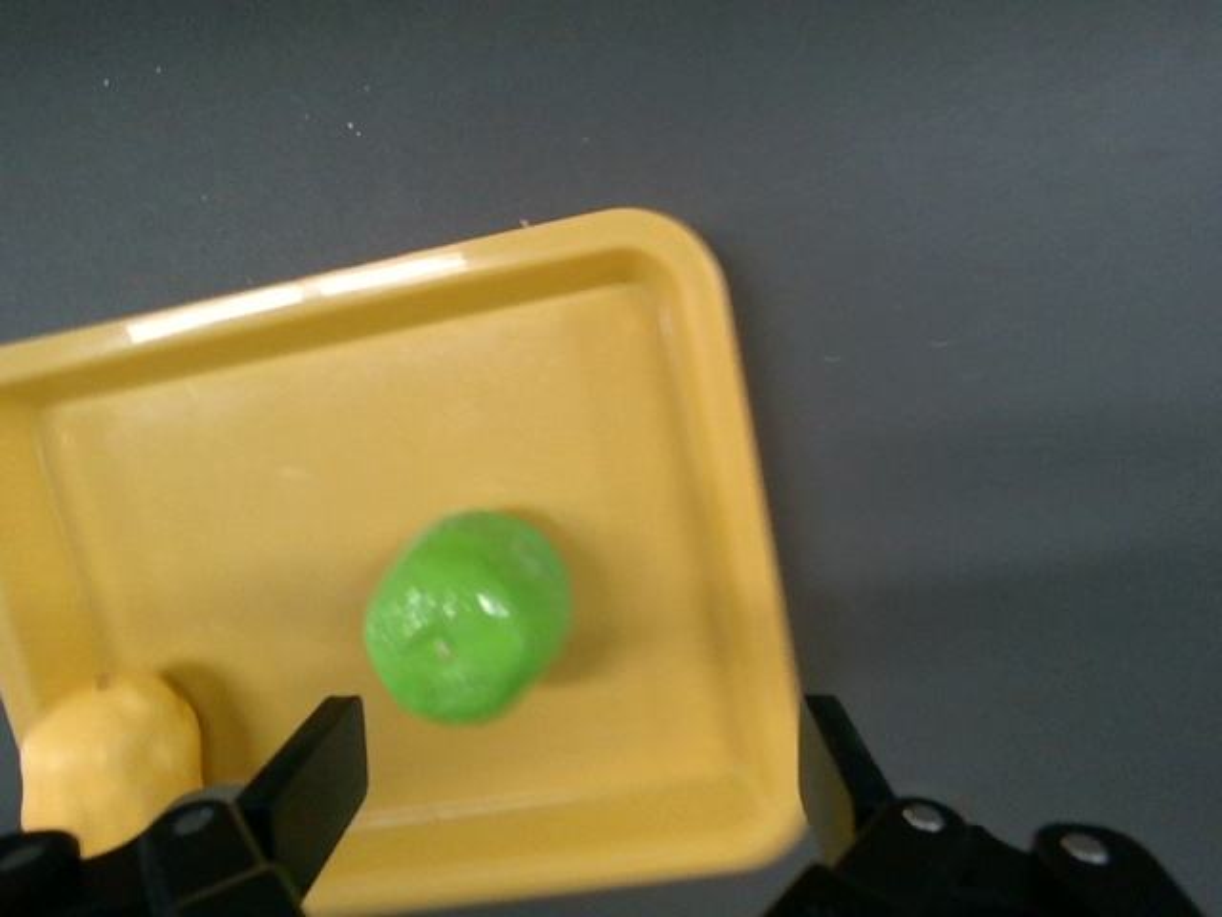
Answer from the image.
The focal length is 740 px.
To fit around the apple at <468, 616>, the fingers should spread 8.2 cm.
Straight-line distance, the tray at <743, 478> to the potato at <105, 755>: 27.7 cm.
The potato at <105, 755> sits 29.4 cm from the camera.
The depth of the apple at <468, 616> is 24.2 cm.
